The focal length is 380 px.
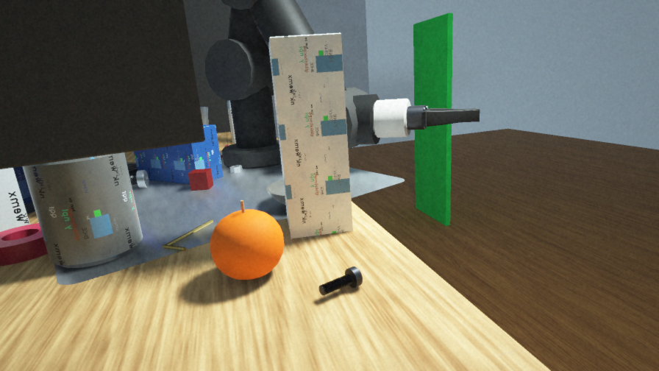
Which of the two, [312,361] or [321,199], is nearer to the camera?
[312,361]

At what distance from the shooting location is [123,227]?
37.2cm

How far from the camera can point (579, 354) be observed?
1.304m

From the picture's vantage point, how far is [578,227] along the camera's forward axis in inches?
90.73

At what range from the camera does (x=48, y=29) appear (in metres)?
0.161

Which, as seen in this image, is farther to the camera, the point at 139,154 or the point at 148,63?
the point at 139,154

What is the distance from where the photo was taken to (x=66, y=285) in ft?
1.078

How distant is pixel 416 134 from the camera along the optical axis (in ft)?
8.733

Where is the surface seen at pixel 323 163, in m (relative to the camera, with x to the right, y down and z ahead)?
(-0.006, -0.021, 0.376)

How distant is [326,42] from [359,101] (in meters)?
0.272

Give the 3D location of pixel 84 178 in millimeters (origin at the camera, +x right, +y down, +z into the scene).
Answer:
(-219, -6, 341)

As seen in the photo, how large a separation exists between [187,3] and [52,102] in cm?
125.0

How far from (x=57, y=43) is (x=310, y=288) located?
0.218m

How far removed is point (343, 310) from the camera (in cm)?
26.5

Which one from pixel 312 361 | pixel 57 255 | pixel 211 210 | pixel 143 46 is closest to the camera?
pixel 143 46

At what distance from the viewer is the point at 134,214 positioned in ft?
1.284

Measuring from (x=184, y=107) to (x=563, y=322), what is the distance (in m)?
1.706
